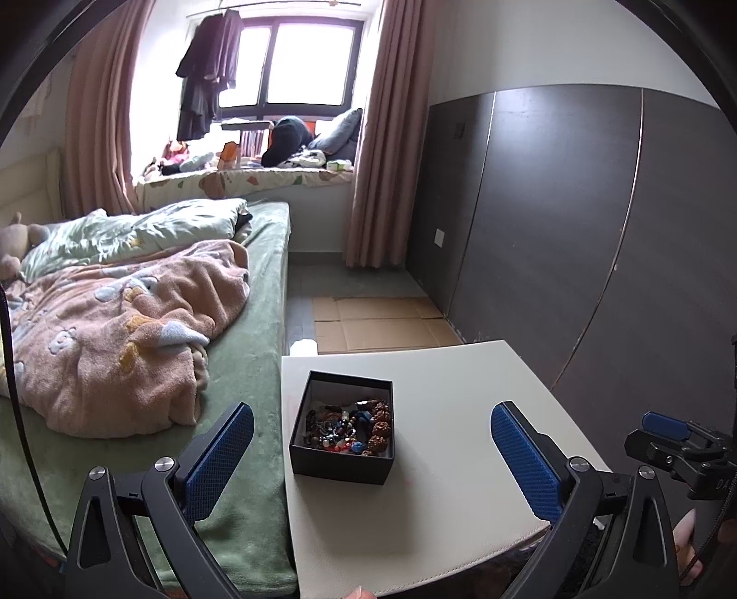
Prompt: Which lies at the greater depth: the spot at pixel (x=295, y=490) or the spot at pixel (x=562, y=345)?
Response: The spot at pixel (x=562, y=345) is further.

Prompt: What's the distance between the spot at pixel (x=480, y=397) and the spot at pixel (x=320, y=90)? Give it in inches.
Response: roughly 109.5 inches

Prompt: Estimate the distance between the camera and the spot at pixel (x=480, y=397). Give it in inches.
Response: Roughly 16.1 inches from the viewpoint.

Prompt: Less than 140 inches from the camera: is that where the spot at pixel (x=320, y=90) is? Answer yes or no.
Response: Yes.

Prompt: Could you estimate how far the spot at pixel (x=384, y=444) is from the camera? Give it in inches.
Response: About 10.5 inches.

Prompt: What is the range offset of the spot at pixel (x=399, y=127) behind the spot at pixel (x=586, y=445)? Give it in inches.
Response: Approximately 41.6 inches.

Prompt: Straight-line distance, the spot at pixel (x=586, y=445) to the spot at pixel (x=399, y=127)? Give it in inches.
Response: Roughly 66.8 inches.

